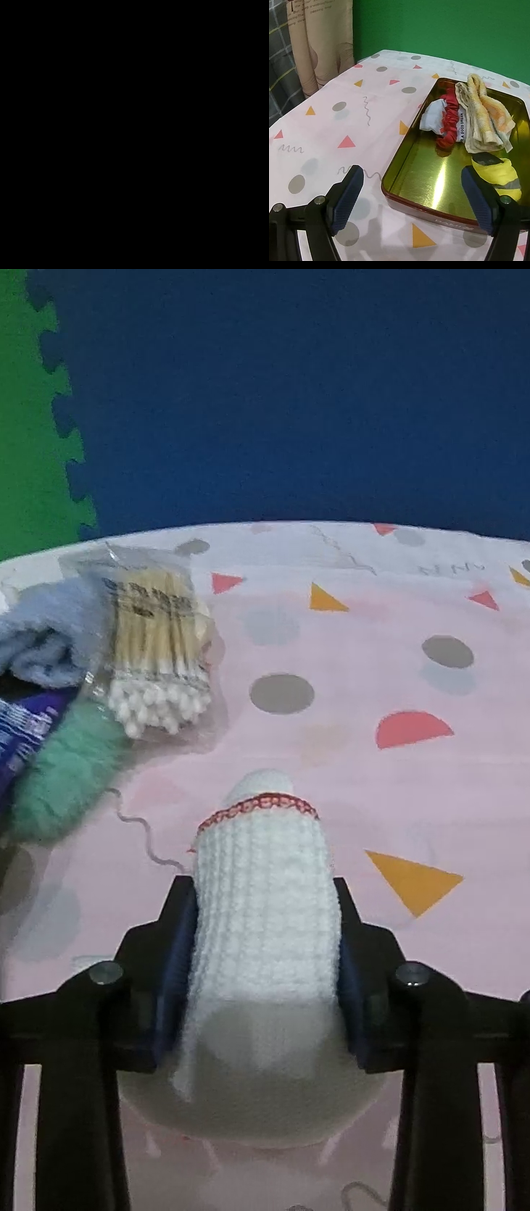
The estimated depth of the pale cloth seen at 431,115 from the camera is 0.24 metres.
The front-to-back separation from the gold tin tray seen at 426,182 back to the red scrunchie seen at 448,122 is 0.04 metres.
The yellow sock seen at 504,177 has a depth from the camera of 0.15 metres.
The actual distance between the orange-and-cream towel seen at 486,115 and the spot at pixel 477,97 is close to 0.03 metres.
Of the spot at pixel 462,103 and the spot at pixel 442,180, the one in front from the camera's view is the spot at pixel 442,180.
Taking depth into account, the gold tin tray seen at 426,182 and the yellow sock seen at 504,177 are 0.10 metres apart.
Measured from the camera, the closer of the orange-and-cream towel seen at 486,115 and the spot at pixel 411,102 is the orange-and-cream towel seen at 486,115.
